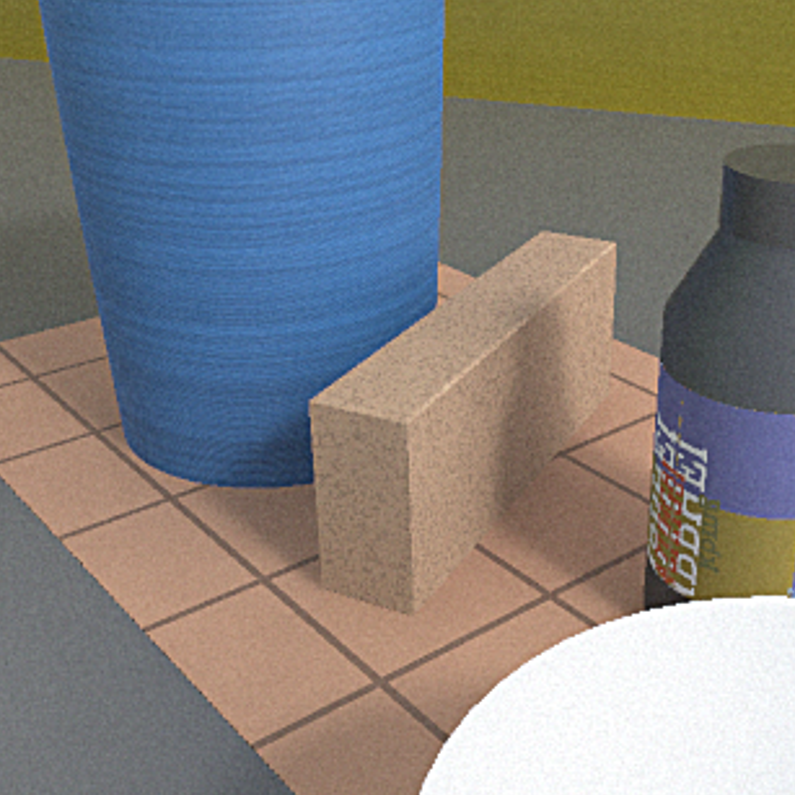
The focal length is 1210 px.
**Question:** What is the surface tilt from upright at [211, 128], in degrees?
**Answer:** Around 2°

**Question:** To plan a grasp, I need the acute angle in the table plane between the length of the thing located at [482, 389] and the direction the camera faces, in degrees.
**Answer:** Around 30°

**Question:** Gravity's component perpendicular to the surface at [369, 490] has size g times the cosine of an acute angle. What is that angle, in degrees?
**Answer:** Around 90°

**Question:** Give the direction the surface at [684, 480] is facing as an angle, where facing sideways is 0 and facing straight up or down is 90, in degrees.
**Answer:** Around 0°

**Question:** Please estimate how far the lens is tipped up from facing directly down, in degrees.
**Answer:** Around 64°

